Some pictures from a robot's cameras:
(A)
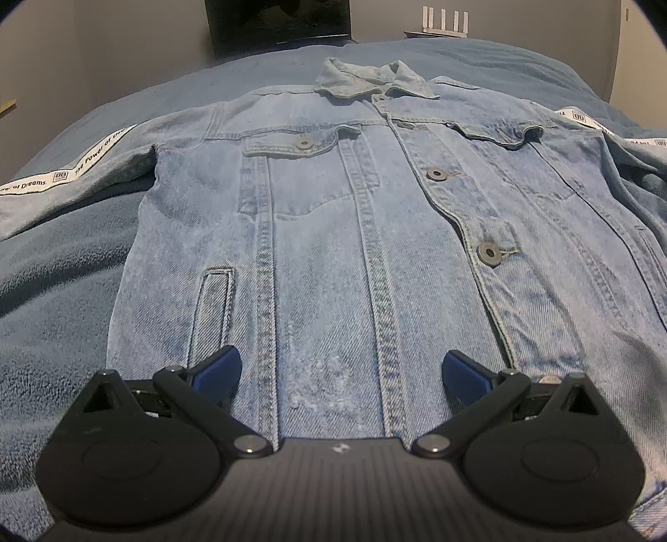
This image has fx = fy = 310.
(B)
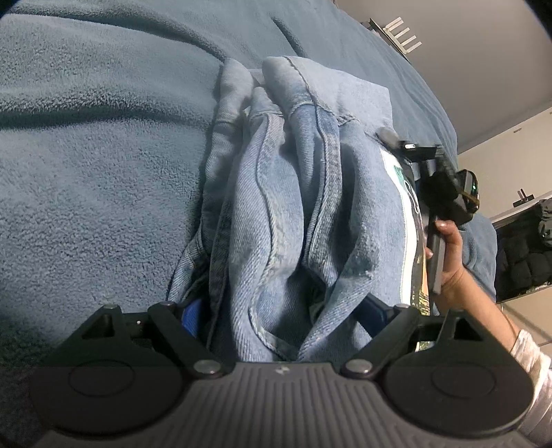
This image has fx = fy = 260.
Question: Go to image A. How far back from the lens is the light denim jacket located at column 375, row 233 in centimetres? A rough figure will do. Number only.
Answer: 20

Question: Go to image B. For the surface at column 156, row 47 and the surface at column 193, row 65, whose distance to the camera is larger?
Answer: surface at column 193, row 65

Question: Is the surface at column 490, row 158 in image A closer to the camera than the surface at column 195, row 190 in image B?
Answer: no

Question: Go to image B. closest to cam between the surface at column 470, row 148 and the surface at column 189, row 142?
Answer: surface at column 189, row 142

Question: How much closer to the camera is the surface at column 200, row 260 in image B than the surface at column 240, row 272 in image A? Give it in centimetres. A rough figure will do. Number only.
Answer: 4

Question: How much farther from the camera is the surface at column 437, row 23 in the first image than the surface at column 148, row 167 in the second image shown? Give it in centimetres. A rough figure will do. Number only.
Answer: 109

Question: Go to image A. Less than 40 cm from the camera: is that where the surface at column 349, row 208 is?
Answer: yes

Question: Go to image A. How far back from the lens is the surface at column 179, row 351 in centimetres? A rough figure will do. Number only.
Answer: 14

